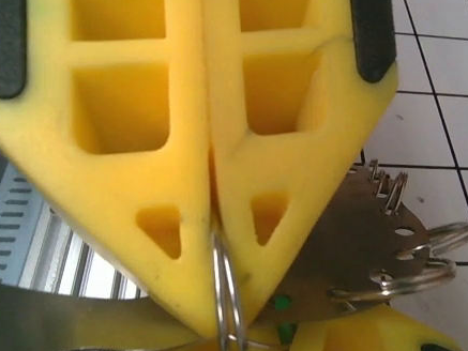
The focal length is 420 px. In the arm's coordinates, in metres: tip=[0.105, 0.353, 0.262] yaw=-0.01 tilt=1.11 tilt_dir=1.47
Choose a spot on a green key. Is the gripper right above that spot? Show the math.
Green key: at (281, 303)
Where the gripper would land: (284, 300)
Error right in the picture ≈ -0.004 m
Error up in the picture ≈ -0.006 m
Picture right, in the arm's axes = (cos(yaw), sin(yaw)) = (cos(-0.01), sin(-0.01)) = (1.000, -0.010)
Picture up, in the arm's axes = (-sin(yaw), cos(yaw)) = (0.010, 1.000)
Move = error right · picture right + error up · picture up = -0.004 · (1.000, -0.010) + (-0.006) · (0.010, 1.000) = (-0.004, -0.006) m
Target = tip + move = (0.105, 0.353) + (-0.004, -0.006) = (0.101, 0.347) m
Length of the move = √((-0.004)² + (-0.006)²) = 0.007 m
Lined up (within 0.02 m)? 0.007 < 0.02, so yes
